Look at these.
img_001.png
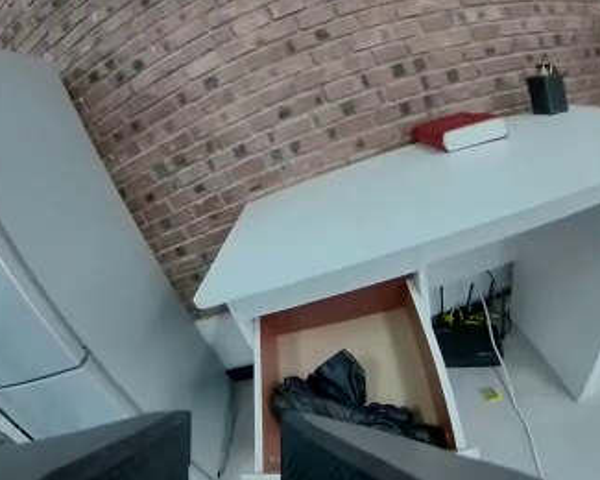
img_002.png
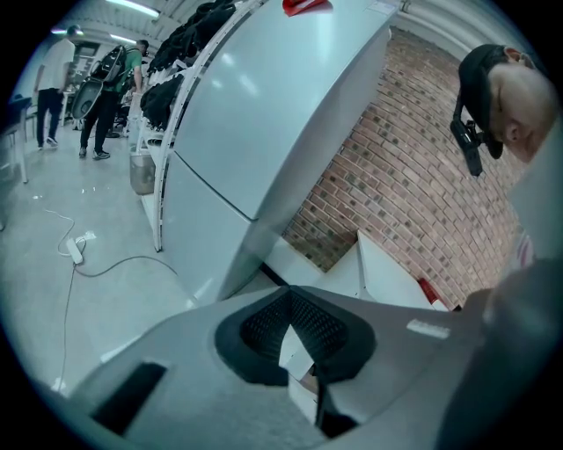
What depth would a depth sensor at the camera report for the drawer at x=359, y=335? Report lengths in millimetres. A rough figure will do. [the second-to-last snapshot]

542

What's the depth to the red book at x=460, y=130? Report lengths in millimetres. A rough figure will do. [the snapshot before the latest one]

633

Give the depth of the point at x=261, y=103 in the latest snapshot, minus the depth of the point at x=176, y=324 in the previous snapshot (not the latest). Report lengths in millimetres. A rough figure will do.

-637

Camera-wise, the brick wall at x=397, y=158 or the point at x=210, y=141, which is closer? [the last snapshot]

point at x=210, y=141

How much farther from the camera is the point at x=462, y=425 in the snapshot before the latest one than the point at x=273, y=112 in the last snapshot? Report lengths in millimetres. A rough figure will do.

484

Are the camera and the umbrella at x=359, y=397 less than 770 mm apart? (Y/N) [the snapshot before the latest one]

Y.

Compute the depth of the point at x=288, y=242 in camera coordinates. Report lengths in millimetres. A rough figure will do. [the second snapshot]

998

